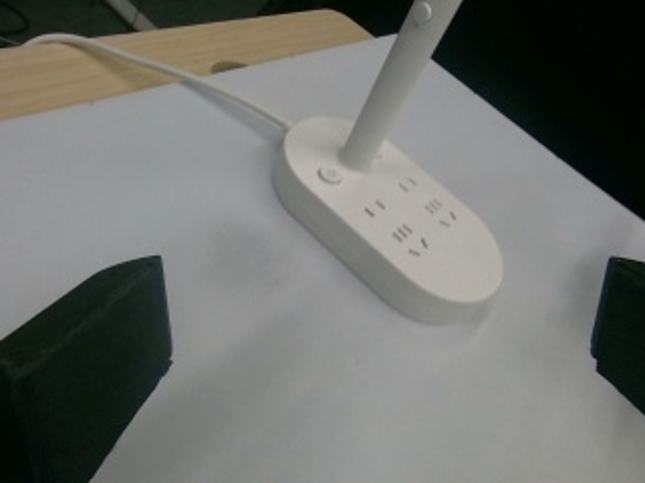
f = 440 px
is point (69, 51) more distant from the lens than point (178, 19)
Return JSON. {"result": false}
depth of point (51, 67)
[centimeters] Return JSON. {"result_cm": 34.2}
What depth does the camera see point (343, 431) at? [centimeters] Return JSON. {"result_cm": 22.0}
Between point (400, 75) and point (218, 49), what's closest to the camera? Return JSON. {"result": "point (400, 75)"}
